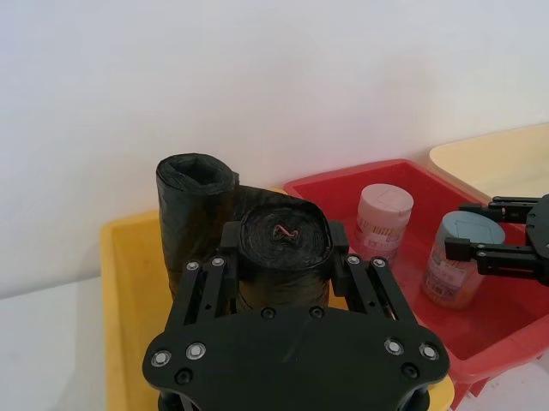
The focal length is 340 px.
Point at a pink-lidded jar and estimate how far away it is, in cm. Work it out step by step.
Position in the image: (386, 205)
Endpoints: (357, 217), (405, 228)
Size in pixels = √((405 - 357)² + (228 - 217)²) = 49 px
Actual size ≈ 4.8 cm
Distance = focal length × actual size / size in pixels = 340 × 4.8 / 49 = 33.3 cm
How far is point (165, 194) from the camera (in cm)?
20.3
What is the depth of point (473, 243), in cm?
24.4
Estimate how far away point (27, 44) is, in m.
0.219
